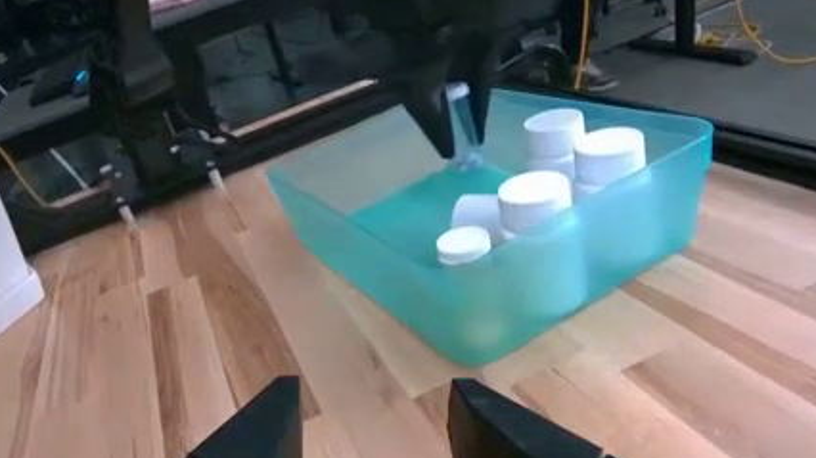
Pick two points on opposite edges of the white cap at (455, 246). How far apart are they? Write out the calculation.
True span ≈ 2.6 cm
Edge pixels: (437, 249), (490, 241)
Span in the image = √((490 − 437)² + (249 − 241)²) = 54 px
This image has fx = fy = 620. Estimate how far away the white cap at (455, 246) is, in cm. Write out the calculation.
Depth = focal length × true span / span in the image = 620 × 2.6 / 54 = 29.9 cm
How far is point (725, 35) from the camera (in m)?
3.142
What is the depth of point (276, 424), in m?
0.086
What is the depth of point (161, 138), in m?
0.712
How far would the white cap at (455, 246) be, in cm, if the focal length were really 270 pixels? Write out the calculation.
Depth = focal length × true span / span in the image = 270 × 2.6 / 54 = 13.0 cm
